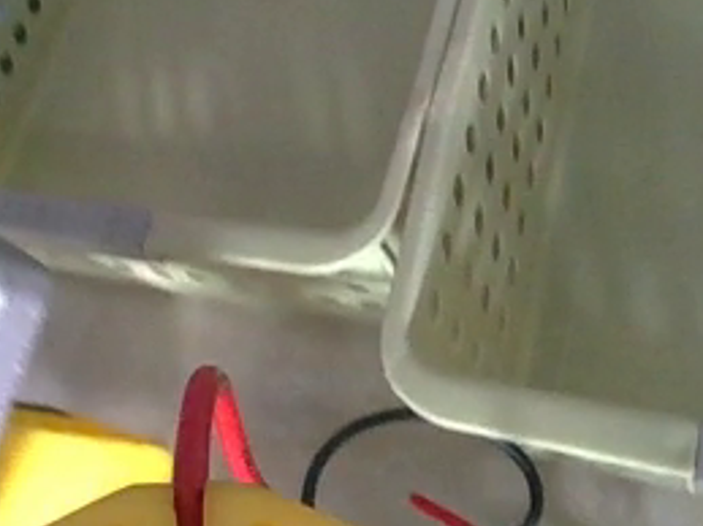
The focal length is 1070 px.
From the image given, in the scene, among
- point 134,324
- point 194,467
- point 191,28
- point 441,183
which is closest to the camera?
point 194,467

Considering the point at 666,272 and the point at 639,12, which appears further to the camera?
the point at 639,12

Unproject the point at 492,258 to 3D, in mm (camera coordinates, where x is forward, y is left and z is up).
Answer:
(282, -35, 2)

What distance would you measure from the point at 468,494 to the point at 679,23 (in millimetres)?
157

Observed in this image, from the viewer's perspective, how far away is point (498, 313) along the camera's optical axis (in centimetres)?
28.8

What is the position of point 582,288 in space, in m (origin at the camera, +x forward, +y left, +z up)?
(0.317, -0.063, -0.006)

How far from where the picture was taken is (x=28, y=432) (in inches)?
11.37

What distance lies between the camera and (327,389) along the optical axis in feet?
1.09

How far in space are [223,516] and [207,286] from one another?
258mm

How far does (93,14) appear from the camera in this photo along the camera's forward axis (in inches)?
16.95

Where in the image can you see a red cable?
(196,435)

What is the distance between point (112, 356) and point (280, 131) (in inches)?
3.83

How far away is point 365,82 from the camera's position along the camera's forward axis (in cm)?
37.1

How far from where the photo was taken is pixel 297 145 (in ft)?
1.21

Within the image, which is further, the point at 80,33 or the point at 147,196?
the point at 80,33

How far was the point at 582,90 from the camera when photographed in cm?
34.2

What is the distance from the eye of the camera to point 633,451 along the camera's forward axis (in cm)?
21.6

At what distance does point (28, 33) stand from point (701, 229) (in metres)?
0.26
